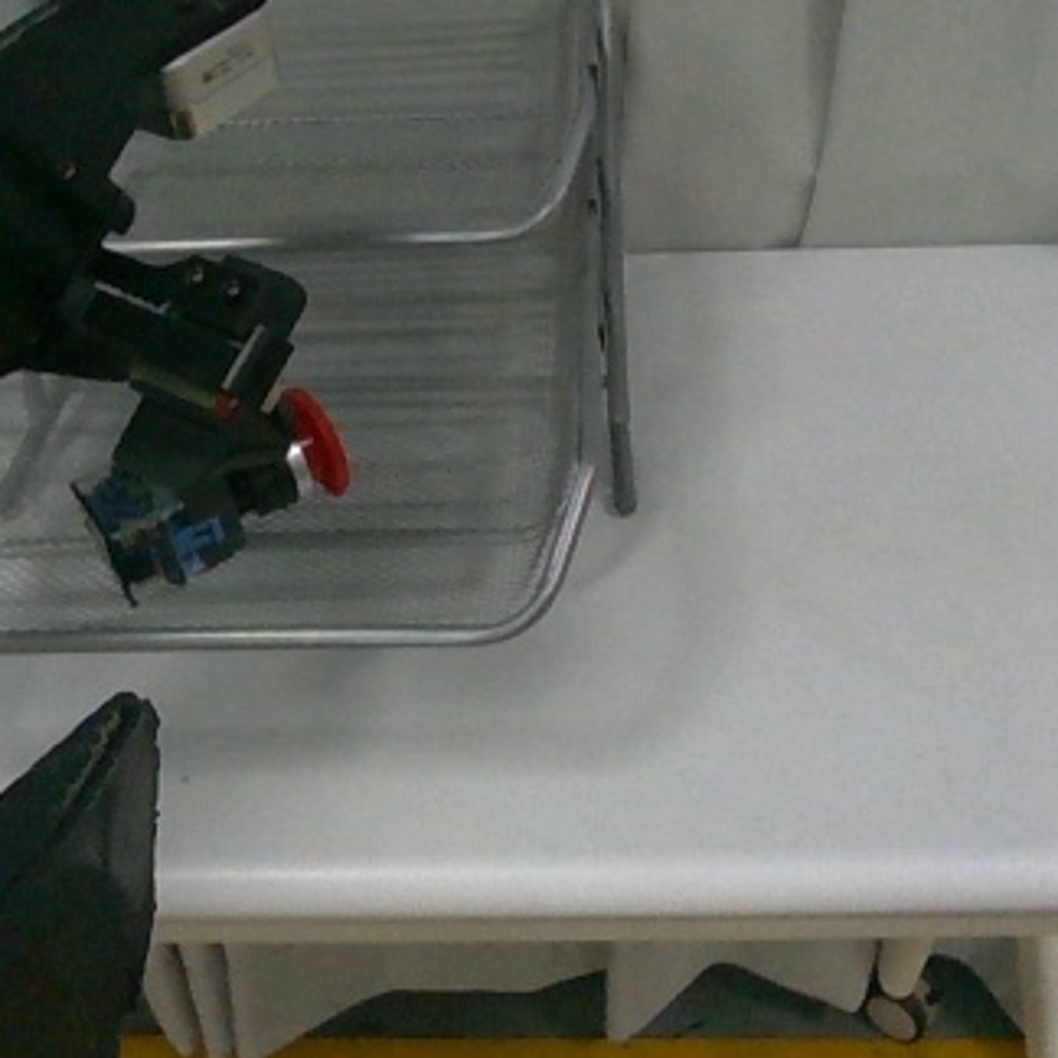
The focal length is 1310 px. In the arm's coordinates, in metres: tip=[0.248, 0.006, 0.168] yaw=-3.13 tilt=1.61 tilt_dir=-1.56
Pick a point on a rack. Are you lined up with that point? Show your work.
Rack: pixel (602, 99)
Spot straight below the gripper: below the picture
Error right in the picture ~ 0.016 m
Error up in the picture ~ 0.405 m
Picture right, in the arm's axes = (cos(yaw), sin(yaw)) = (cos(-3.13), sin(-3.13)) = (-1.000, -0.012)
Picture up, in the arm's axes = (-sin(yaw), cos(yaw)) = (0.012, -1.000)
Move = error right * picture right + error up * picture up = 0.016 * (-1.000, -0.012) + 0.405 * (0.012, -1.000) = (-0.011, -0.405) m
New position = tip + move = (0.248, 0.006) + (-0.011, -0.405) = (0.237, -0.399) m
Length of the move = sqrt((-0.011)**2 + (-0.405)**2) = 0.405 m
Lined up (within 0.02 m)? 0.405 >= 0.02, so no
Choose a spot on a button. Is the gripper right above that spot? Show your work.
Button: pixel (220, 484)
Spot straight below the gripper: below the picture
Error right in the picture ~ -0.099 m
Error up in the picture ~ 0.235 m
Picture right, in the arm's axes = (cos(yaw), sin(yaw)) = (cos(-3.13), sin(-3.13)) = (-1.000, -0.012)
Picture up, in the arm's axes = (-sin(yaw), cos(yaw)) = (0.012, -1.000)
Move = error right * picture right + error up * picture up = -0.099 * (-1.000, -0.012) + 0.235 * (0.012, -1.000) = (0.102, -0.234) m
New position = tip + move = (0.248, 0.006) + (0.102, -0.234) = (0.350, -0.228) m
Length of the move = sqrt(0.102**2 + (-0.234)**2) = 0.255 m
Lined up (within 0.02 m)? 0.255 >= 0.02, so no
